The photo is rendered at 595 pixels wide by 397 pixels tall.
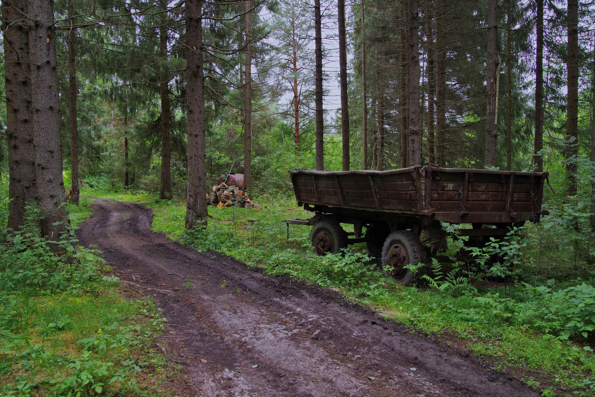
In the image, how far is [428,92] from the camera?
18.1 m

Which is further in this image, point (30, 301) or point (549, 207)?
point (549, 207)

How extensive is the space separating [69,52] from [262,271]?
649 inches

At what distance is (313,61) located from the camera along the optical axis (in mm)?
22290

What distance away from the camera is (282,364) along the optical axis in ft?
11.3

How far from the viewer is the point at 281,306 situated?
528cm

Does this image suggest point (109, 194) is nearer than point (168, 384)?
No

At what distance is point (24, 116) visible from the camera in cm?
714

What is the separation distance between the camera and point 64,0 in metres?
15.3

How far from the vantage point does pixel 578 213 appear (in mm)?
5467

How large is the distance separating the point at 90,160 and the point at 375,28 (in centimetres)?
2605

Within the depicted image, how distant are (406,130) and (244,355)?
18.7 metres

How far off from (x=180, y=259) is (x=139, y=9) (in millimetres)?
11302

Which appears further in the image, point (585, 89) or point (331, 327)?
point (585, 89)

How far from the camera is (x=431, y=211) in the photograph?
5465 millimetres

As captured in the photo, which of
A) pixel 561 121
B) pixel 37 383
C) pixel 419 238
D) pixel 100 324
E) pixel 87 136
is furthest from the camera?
pixel 87 136

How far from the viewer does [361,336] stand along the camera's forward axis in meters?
4.16

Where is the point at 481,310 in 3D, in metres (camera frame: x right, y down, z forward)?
(2.51, 1.52, 4.65)

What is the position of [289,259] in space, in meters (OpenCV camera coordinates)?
(-0.18, 1.36, 7.61)

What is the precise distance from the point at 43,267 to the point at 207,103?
1657 centimetres

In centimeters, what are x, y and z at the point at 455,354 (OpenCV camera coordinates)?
(170, 168, 368)

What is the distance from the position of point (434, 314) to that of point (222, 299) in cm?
320

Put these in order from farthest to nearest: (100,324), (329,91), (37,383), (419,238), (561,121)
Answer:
(329,91), (561,121), (419,238), (100,324), (37,383)
